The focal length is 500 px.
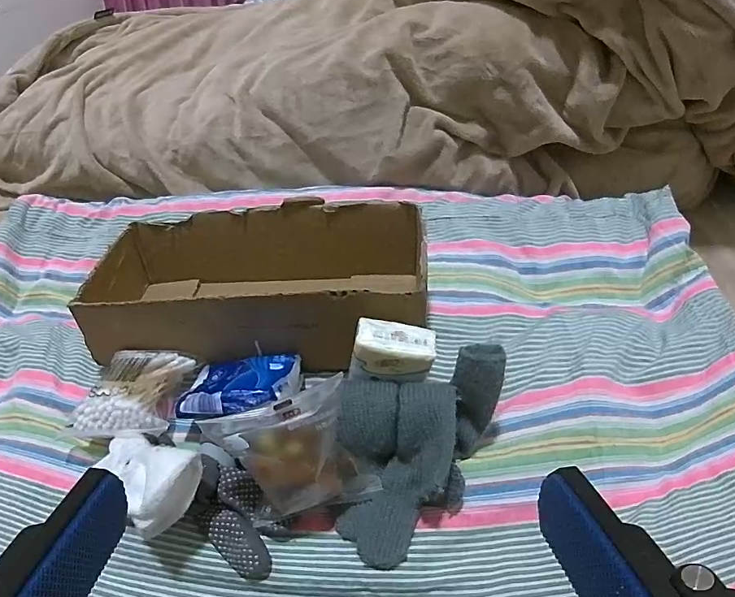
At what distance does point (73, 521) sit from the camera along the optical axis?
0.078m

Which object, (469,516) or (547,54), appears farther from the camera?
(547,54)

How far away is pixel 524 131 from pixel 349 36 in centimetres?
22.5

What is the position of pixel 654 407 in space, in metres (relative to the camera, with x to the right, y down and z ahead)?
(0.217, 0.078, 0.326)

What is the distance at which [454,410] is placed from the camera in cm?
26.5

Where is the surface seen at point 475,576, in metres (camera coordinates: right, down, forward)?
(0.062, 0.151, 0.240)

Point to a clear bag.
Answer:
(295,443)

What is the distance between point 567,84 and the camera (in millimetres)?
474

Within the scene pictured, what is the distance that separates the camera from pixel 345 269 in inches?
16.68

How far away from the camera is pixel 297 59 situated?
52.8 cm

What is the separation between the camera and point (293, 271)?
0.429 metres

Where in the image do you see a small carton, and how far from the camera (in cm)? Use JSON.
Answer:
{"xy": [392, 350], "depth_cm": 28.1}

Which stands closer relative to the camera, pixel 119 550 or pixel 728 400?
pixel 119 550

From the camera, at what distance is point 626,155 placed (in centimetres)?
52.1

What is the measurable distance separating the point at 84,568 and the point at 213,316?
0.245 meters

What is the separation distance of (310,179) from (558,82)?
294mm

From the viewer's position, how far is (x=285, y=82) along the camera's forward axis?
522 mm

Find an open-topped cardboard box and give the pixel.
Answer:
(258, 279)

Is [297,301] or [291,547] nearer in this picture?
[291,547]

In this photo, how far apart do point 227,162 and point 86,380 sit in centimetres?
30.9
